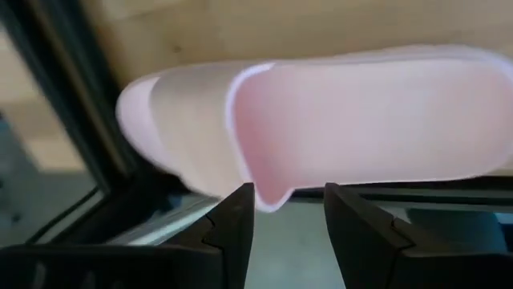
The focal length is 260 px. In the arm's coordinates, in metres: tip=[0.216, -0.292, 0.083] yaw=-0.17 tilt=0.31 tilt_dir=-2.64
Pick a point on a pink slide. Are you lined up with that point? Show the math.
Pink slide: at (394, 115)
Going straight down, the gripper lands at: (304, 108)
Error right in the image: about 0.060 m
Error up in the image: about 0.002 m
Image right, in the arm's axes = (cos(yaw), sin(yaw)) = (cos(-0.17), sin(-0.17)) = (0.986, -0.169)
Image up, in the arm's axes = (-sin(yaw), cos(yaw)) = (0.169, 0.986)
Move = error right * image right + error up * image up = 0.060 * (0.986, -0.169) + 0.002 * (0.169, 0.986) = (0.059, -0.008) m
Target = tip + move = (0.216, -0.292) + (0.059, -0.008) = (0.275, -0.300) m
Distance to move = sqrt(0.059^2 + (-0.008)^2) = 0.060 m
Lined up (within 0.02 m)? 0.060 >= 0.02, so no
